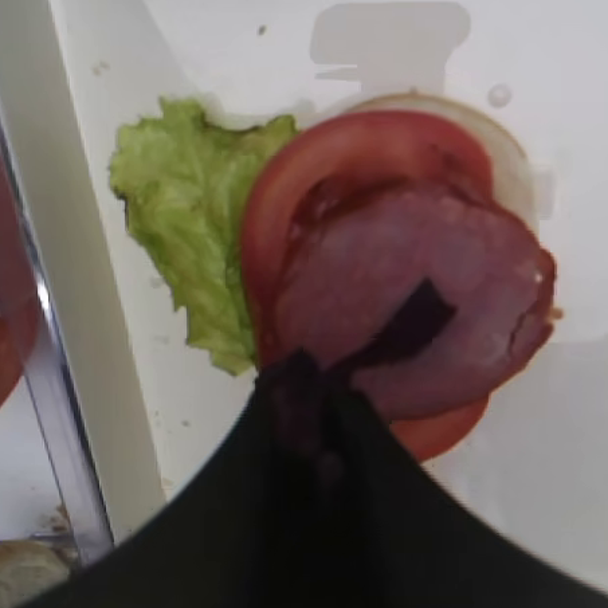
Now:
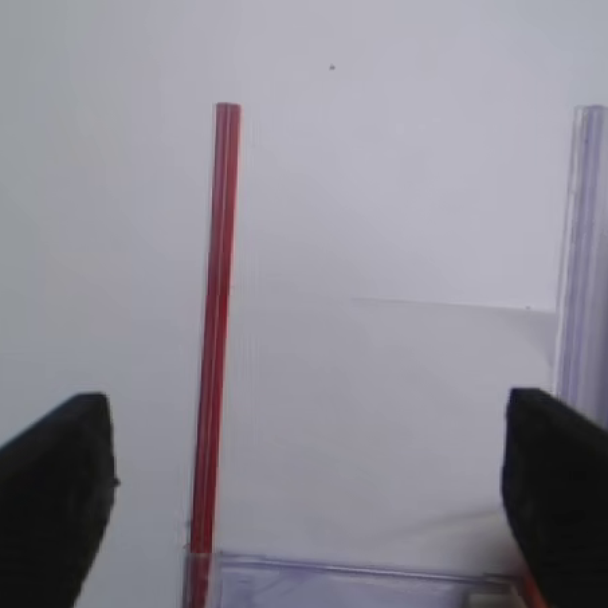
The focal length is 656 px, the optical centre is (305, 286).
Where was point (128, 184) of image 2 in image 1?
out of view
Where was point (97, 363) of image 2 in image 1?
out of view
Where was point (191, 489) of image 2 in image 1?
out of view
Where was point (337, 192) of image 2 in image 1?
out of view
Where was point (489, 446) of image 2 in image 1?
out of view
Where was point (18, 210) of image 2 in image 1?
out of view
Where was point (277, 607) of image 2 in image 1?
out of view
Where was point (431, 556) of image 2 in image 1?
out of view
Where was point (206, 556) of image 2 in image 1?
out of view
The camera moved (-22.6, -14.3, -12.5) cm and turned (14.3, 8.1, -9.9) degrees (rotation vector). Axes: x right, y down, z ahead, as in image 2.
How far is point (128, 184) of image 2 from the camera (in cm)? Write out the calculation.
In image 1: out of view, so can't triangulate
Estimated depth ~ 30.2 cm
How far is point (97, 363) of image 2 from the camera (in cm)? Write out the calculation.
In image 1: out of view, so can't triangulate
Estimated depth ~ 30.9 cm
